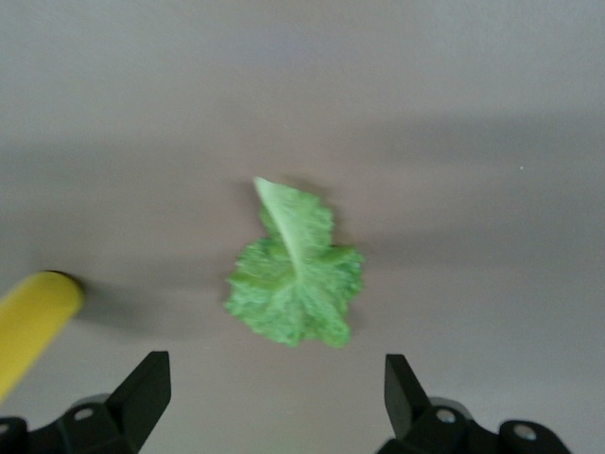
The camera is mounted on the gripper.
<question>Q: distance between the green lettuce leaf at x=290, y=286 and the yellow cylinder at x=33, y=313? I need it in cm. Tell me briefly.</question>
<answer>The distance is about 19.1 cm.</answer>
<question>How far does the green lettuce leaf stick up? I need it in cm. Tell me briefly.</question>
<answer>Its top is 4.1 cm up.</answer>
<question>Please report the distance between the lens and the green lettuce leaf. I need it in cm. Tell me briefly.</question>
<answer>Roughly 29.4 cm.</answer>
